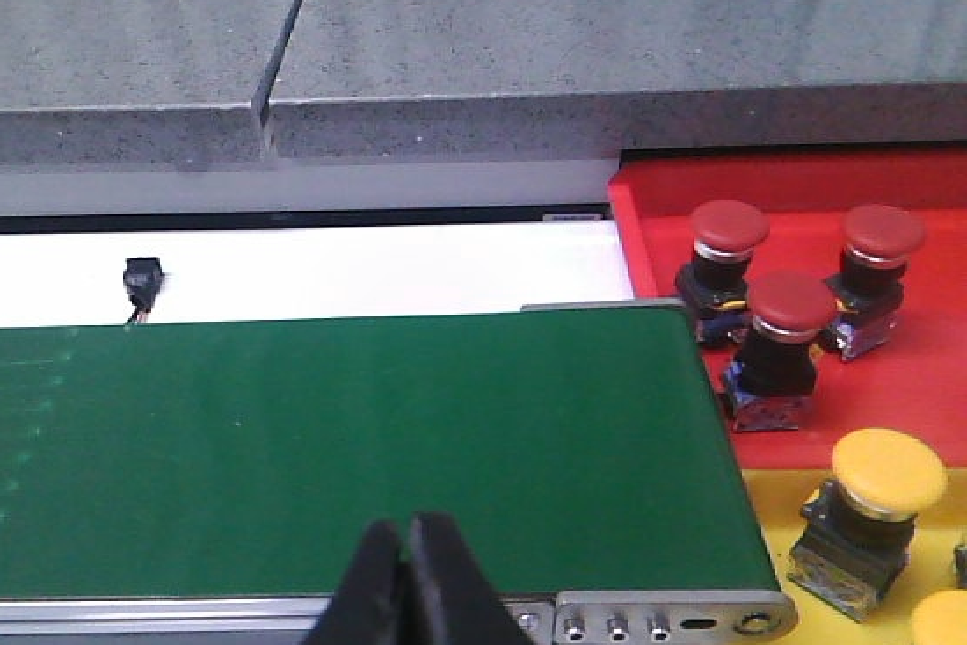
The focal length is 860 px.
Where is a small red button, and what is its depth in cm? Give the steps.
Location: (727, 225)
Edge pixels: (693, 226), (767, 226)
Apparent span = 767 - 693 = 74 px
Physical span: about 3.5 cm
Depth = focal length * physical span / apparent span = 860 * 3.5 / 74 = 40.7 cm
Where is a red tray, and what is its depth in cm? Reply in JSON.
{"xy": [906, 387], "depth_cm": 44.7}
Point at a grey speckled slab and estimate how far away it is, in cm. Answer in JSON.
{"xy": [487, 53], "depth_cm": 55.2}
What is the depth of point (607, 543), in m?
0.312
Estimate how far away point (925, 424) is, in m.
0.428
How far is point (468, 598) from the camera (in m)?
0.089
